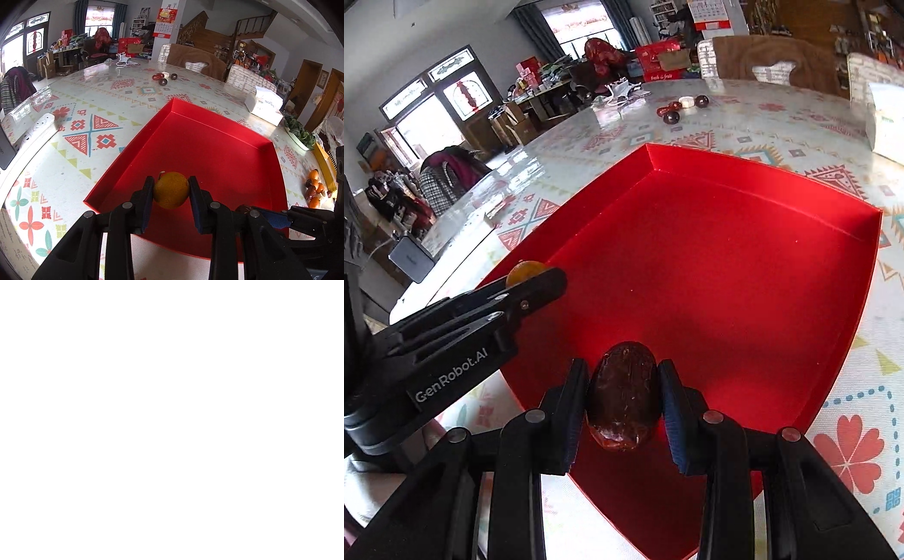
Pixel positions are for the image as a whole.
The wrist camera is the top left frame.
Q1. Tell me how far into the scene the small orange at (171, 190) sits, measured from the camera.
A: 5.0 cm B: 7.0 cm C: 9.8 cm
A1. C

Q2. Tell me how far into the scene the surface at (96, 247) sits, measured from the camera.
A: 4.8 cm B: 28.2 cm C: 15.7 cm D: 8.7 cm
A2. A

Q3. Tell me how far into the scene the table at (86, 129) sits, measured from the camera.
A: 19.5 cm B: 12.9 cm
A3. A

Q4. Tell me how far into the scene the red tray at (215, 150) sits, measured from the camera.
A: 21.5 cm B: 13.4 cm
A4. A

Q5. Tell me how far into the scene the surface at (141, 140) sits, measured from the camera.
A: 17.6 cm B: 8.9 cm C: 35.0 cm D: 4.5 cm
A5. A

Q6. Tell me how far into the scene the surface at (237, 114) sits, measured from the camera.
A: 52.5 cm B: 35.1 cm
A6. B

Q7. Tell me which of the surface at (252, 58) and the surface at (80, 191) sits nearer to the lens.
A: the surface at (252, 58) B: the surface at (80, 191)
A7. B

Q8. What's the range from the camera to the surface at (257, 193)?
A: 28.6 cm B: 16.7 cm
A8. B

